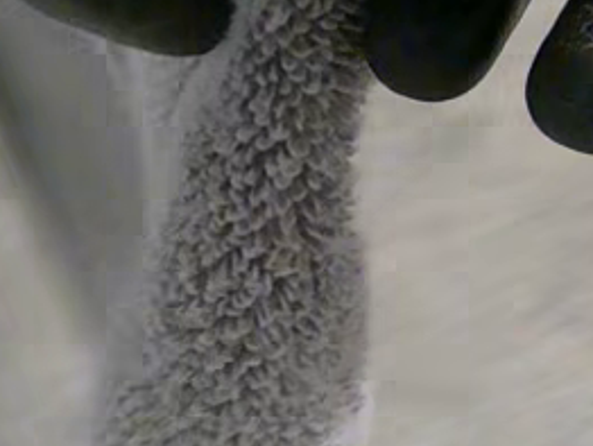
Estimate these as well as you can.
what is distance between the spot at pixel (x=456, y=313) and the spot at pixel (x=37, y=211)
[centimetres] Reply in plain English.
The spot at pixel (x=456, y=313) and the spot at pixel (x=37, y=211) are 29.3 cm apart.
From where this photo was taken, how far away is the spot at pixel (x=487, y=347) in centimetres? Reply in plain English.
The camera depth at the spot at pixel (x=487, y=347) is 56.5 cm.
Under 100 cm from the camera, the spot at pixel (x=435, y=304)?
Yes.
Is distance camera to the spot at pixel (x=37, y=211) smaller than 100 cm?
Yes.
Estimate the distance from the camera to the spot at pixel (x=105, y=139). [centimetres] Reply in plain English.
Along the camera's viewing axis, the spot at pixel (x=105, y=139) is 62.0 cm out.
Estimate the camera's range to the spot at pixel (x=492, y=429). [centimetres] Reply in plain English.
The spot at pixel (x=492, y=429) lies at roughly 56.0 cm from the camera.
